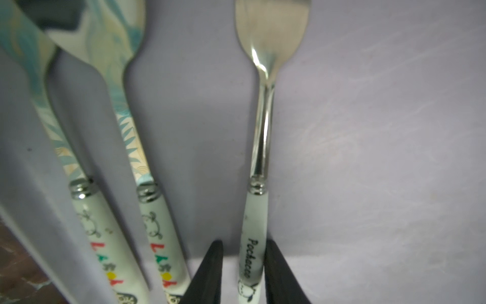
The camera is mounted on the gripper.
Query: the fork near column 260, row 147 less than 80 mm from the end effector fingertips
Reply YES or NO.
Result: YES
